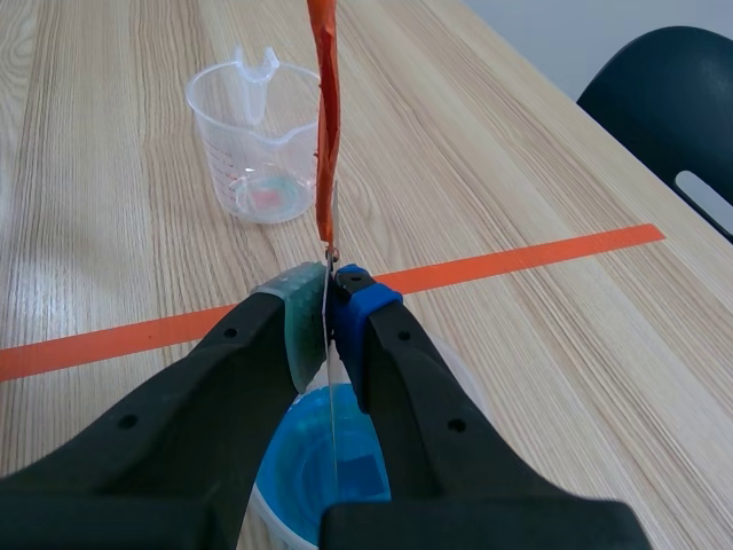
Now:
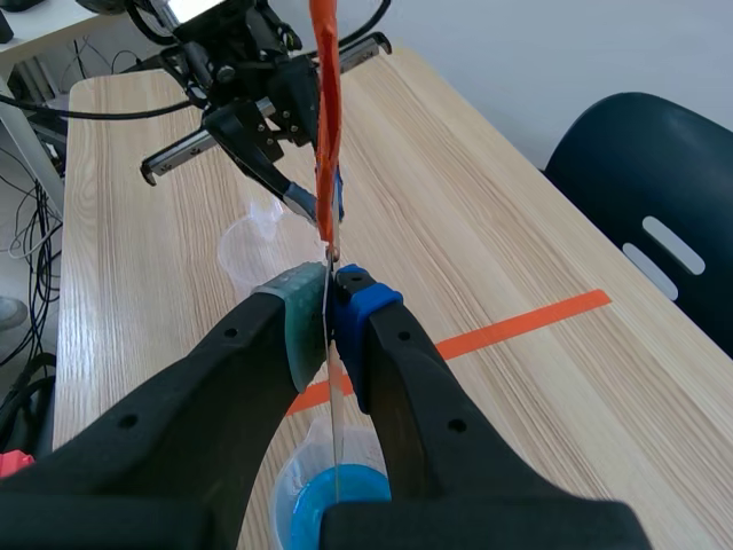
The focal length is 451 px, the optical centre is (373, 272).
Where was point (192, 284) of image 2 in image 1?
[149, 162]
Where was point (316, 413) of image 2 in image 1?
hidden
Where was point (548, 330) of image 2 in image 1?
[594, 260]
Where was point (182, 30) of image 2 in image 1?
out of view
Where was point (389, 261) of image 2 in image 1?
[403, 166]
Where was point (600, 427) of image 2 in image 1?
[665, 374]
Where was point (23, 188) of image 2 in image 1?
out of view
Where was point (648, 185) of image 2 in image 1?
[691, 132]
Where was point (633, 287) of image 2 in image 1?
[688, 226]
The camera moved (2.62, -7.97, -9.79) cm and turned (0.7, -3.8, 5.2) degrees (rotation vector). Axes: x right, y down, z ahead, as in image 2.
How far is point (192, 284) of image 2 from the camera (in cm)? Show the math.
In image 1: (149, 162)
Lens distortion: small
With the camera's turn undone = (149, 162) rotated by (-0.7, 3.8, -5.2) degrees = (177, 190)
Shift in y = 190 - 284 = -94 px
Pixels from centre = 190 - 272 = -82 px
Depth = (focal length * move down - pixels from centre * move ahead) / shift = (451 * (-7.97) - (-82) * (-9.79)) / (-94) = (-3594.47 - 802.78) / (-94) = -4397.25 / (-94) = 46.8 cm
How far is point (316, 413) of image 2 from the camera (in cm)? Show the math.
In image 1: hidden, so can't triangulate
Depth by eye ~ 37.9 cm
